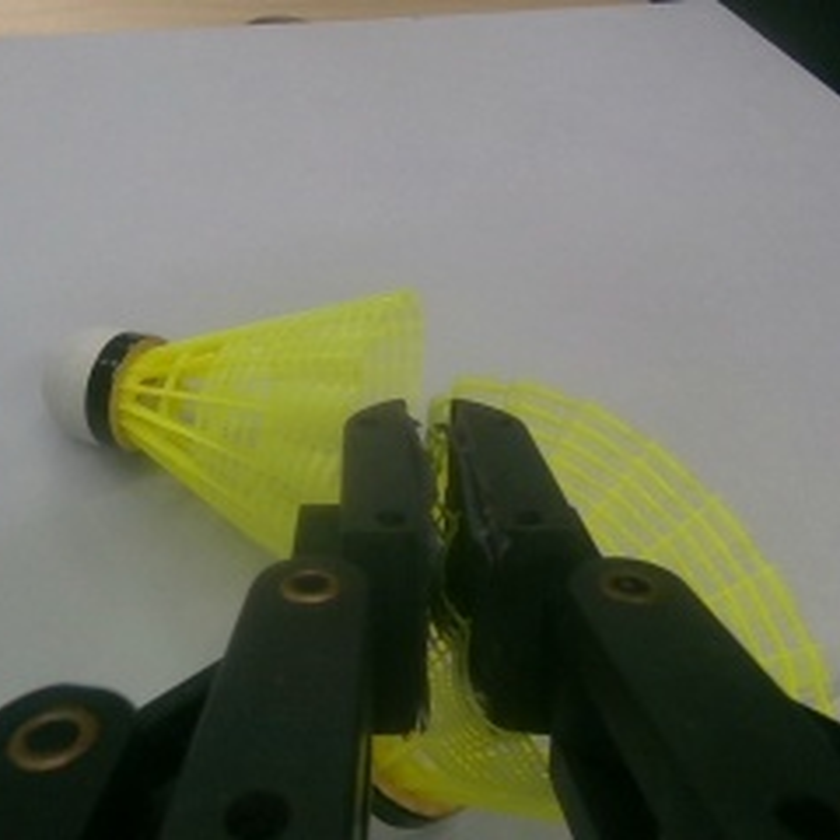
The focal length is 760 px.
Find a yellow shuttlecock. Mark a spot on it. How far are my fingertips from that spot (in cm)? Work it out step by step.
Where the fingertips would meet: at (418, 471), depth ≈ 11.4 cm
Yellow shuttlecock: at (232, 400), depth ≈ 15.1 cm
Ahead = object depth - fingertip depth = 15.1 - 11.4 = 3.7 cm
Right of the fingertips ≈ -3.4 cm
Down from the fingertips ≈ -1.1 cm
Distance = √(ahead² + right² + down²) = √(3.7² + (-3.4)² + (-1.1)²) = 5.1 cm
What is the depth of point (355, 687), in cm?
6.2
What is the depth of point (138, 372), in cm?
16.2
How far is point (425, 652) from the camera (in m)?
0.083
